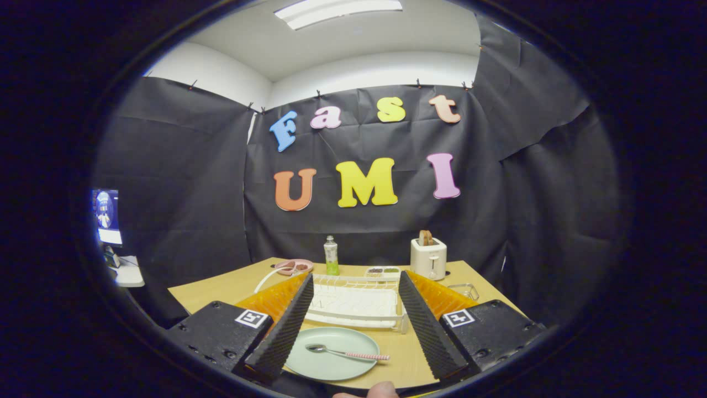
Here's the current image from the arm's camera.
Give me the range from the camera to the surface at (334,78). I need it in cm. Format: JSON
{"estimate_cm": 126.4}

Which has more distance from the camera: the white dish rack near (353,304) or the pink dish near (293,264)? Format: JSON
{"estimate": "pink dish"}

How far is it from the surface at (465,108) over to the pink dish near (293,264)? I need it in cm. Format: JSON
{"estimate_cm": 165.4}

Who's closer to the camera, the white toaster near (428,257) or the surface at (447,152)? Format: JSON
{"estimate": "white toaster near (428,257)"}

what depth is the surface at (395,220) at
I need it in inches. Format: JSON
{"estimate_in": 38.8}

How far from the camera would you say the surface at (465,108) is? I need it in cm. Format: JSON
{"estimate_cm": 97.0}

